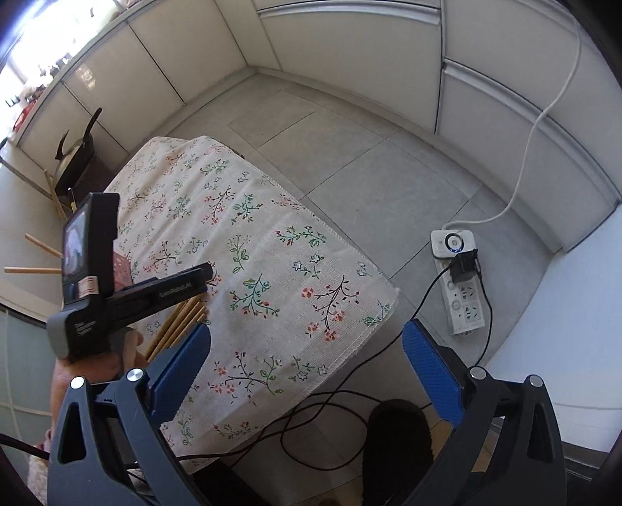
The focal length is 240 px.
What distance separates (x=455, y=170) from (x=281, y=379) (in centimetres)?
63.2

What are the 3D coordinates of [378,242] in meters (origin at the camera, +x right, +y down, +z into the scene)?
(0.156, -0.033, 0.509)

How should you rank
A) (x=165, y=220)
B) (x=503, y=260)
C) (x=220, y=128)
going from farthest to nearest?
1. (x=220, y=128)
2. (x=503, y=260)
3. (x=165, y=220)

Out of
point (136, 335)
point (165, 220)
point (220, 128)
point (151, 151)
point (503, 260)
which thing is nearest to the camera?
point (136, 335)

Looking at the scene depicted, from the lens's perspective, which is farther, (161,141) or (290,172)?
(290,172)

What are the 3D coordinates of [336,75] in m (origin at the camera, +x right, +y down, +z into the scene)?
(0.095, -0.583, 0.604)

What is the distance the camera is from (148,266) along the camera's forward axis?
0.983 ft

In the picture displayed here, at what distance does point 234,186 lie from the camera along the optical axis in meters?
0.307

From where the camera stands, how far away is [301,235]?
0.813 feet

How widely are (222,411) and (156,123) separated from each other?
135.8 centimetres

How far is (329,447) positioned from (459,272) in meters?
0.417

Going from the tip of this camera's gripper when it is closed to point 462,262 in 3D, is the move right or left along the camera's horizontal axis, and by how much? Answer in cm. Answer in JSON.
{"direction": "right", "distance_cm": 26.6}

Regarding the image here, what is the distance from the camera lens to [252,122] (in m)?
0.827

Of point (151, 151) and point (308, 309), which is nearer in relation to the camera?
point (308, 309)

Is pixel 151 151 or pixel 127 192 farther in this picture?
pixel 151 151

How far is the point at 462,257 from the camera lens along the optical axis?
0.352 metres

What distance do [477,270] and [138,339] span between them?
449 mm

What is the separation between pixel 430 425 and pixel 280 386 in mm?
362

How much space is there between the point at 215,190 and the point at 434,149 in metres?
0.590

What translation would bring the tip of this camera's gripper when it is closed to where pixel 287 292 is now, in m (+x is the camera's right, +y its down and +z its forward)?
(-0.020, -0.004, 0.099)

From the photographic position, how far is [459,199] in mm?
491

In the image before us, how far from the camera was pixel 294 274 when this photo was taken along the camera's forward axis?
0.764 ft

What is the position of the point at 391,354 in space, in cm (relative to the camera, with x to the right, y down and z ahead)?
(16.3, 18.6, 41.7)

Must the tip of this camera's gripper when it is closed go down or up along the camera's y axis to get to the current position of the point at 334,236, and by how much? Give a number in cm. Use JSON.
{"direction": "up", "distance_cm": 5.9}

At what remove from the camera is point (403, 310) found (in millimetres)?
441

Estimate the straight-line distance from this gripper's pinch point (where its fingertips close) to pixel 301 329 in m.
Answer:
0.086

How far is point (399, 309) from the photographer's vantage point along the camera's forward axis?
1.458 feet
